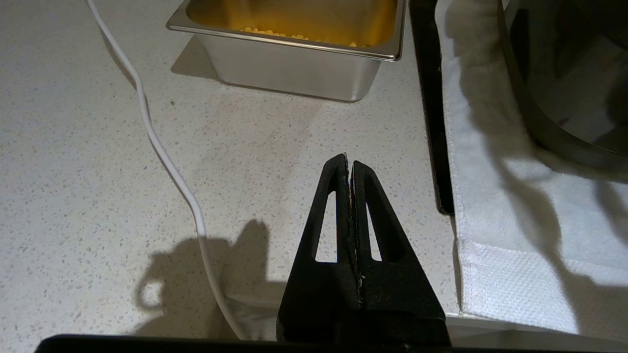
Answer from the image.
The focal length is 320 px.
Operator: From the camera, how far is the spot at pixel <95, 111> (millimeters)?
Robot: Looks like 377 mm.
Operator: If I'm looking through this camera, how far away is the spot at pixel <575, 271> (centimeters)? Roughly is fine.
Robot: It's about 30 cm away.
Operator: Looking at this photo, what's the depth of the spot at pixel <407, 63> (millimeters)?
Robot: The depth is 467 mm.
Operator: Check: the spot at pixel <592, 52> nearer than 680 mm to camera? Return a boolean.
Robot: True
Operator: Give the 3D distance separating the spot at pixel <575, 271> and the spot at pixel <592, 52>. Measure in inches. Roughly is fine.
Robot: That's roughly 8 in.
